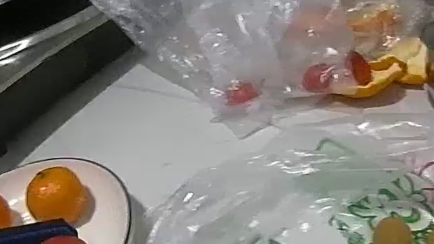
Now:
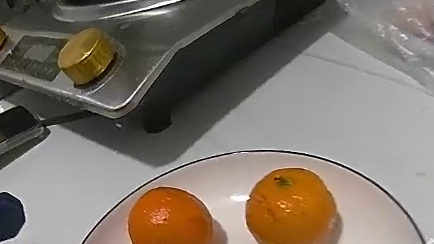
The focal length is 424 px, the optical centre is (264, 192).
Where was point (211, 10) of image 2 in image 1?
[26, 61]
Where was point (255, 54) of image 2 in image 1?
[77, 90]
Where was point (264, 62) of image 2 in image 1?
[81, 95]
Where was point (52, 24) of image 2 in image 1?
out of view
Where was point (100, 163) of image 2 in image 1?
out of view
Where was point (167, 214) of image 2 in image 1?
out of view
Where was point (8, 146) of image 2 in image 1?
out of view
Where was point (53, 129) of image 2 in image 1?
out of view
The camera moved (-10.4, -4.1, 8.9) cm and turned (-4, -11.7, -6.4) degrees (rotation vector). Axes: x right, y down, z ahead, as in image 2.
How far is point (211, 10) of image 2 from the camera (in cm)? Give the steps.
Same point in image 1: (26, 61)
Lens distortion: too large to triangulate
Estimated depth ≈ 30.2 cm
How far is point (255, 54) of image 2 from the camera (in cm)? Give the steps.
Same point in image 1: (77, 90)
Lens distortion: too large to triangulate
Estimated depth ≈ 41.0 cm
